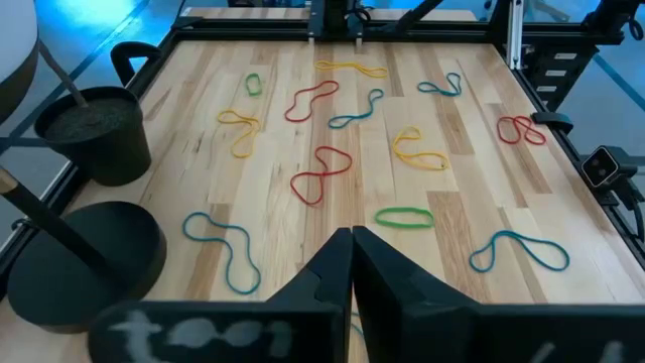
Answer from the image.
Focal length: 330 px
Q1. Which is nearer to us in this shot, the point at (604, 80) or the point at (536, 251)?
Options: the point at (536, 251) | the point at (604, 80)
A1. the point at (536, 251)

Q2. Camera-to-point at (524, 30) range?
Options: 60.3 inches | 28.4 inches | 271.9 inches | 128.1 inches
A2. 28.4 inches

Q3. Straight-line distance, the point at (410, 107) to the point at (585, 191)?
Options: 11.3 inches | 5.9 inches | 41.0 inches | 21.5 inches
A3. 11.3 inches

Q4. From this vantage point, how far off is the point at (396, 219)?
Options: 16.6 inches | 33.0 inches | 129.9 inches | 65.5 inches
A4. 16.6 inches

Q5. So how far away from us is the point at (129, 219) in this picture?
Options: 24.4 inches | 6.1 inches | 9.7 inches | 15.4 inches
A5. 15.4 inches

Q6. Do you think the point at (585, 191) or the point at (410, 107) is closer to the camera?
Options: the point at (585, 191) | the point at (410, 107)
A6. the point at (585, 191)

